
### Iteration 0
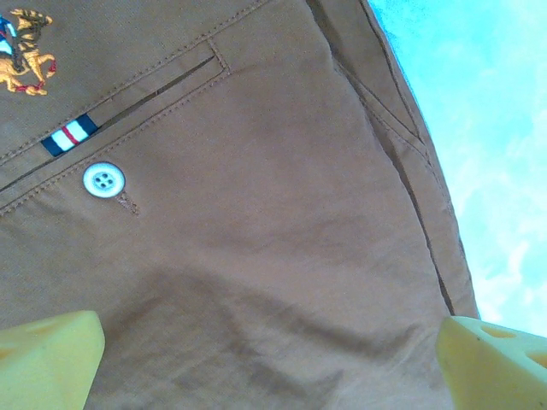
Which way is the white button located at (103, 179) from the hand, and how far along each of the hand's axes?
7.6 centimeters to the left, 1.7 centimeters up, 7.2 centimeters forward

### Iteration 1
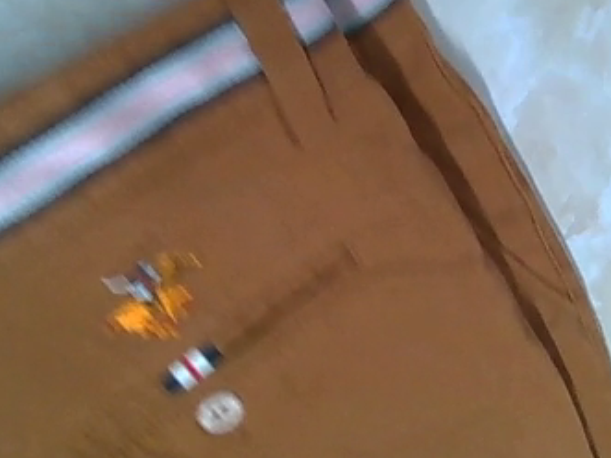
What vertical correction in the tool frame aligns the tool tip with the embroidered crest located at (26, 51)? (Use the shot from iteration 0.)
7.0 centimeters up
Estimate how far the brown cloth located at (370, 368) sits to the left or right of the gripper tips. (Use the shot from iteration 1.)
0.9 centimeters to the right
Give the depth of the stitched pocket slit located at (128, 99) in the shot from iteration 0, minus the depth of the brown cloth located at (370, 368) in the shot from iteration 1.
-11.0 centimeters
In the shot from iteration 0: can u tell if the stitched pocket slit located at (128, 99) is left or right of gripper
Left
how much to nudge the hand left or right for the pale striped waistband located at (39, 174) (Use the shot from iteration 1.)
7.6 centimeters to the left
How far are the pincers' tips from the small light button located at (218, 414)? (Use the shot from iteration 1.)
15.6 centimeters
